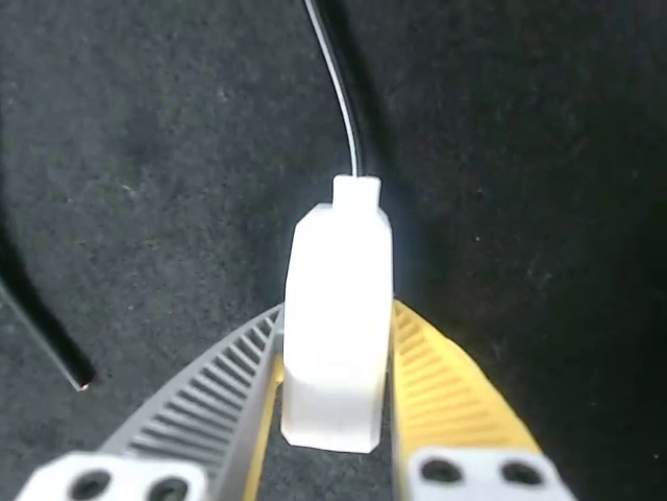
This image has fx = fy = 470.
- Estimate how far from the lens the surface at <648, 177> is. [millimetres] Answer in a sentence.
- Along the camera's viewing axis, the surface at <648, 177> is 107 mm out.
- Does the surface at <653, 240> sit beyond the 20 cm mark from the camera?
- No
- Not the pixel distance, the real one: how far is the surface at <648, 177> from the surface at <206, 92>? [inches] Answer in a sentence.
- In the real scene, the surface at <648, 177> and the surface at <206, 92> are separated by 4.0 in, point to point.
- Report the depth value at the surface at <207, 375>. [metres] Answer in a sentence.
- The camera is separated from the surface at <207, 375> by 0.098 m.
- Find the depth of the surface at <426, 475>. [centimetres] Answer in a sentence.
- In camera coordinates, the surface at <426, 475> has a depth of 7.7 cm.
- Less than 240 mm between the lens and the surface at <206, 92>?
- Yes
